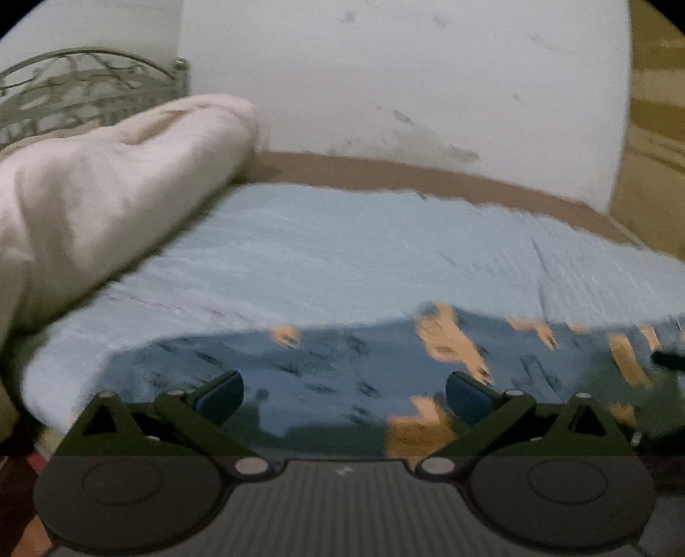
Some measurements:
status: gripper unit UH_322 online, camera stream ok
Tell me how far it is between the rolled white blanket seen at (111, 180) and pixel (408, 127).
about 130.4 centimeters
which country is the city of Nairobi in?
Kenya
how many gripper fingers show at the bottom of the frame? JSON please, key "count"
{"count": 2}
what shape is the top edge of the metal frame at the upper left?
curved, like an arch
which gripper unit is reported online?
UH_322
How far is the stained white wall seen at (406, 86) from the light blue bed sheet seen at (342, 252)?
about 120.5 centimeters
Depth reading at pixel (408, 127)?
about 128.9 centimeters
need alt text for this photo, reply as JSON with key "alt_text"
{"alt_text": "Wrist camera view of a bed with a pale sheet, a bundled blanket on the left and a patterned cloth along the near edge, with a black gripper in front."}
